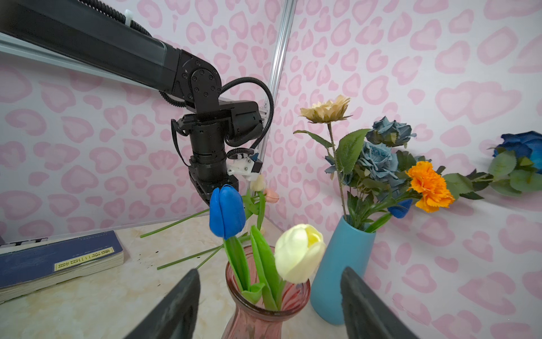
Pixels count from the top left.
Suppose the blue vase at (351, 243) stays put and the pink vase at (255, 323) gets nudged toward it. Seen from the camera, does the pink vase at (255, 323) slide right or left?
right
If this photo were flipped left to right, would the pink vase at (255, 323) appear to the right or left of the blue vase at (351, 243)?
right
